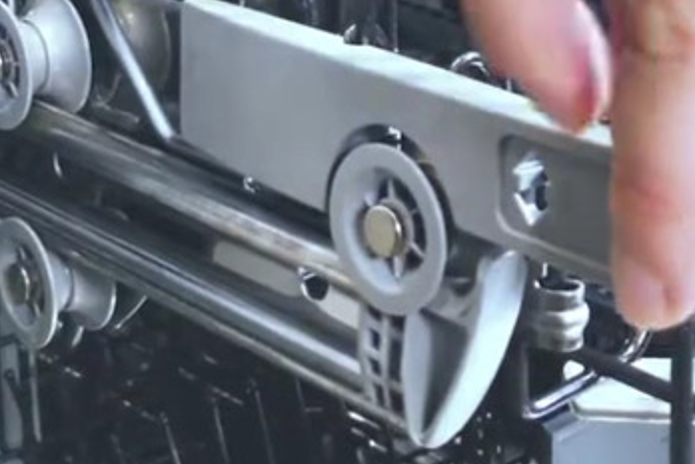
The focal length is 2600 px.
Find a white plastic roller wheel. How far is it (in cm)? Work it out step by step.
Location: (388, 229)
Edges: (366, 145), (410, 313)
Size in pixels = √((410 − 366)² + (313 − 145)²) = 174 px
Physical size ≈ 3.5 cm
Depth = focal length × physical size / size in pixels = 2600 × 3.5 / 174 = 52.3 cm
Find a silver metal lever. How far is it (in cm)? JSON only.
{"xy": [448, 139], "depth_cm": 50.8}
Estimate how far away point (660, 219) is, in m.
0.42
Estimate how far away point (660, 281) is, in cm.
42.3
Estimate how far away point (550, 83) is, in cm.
43.2
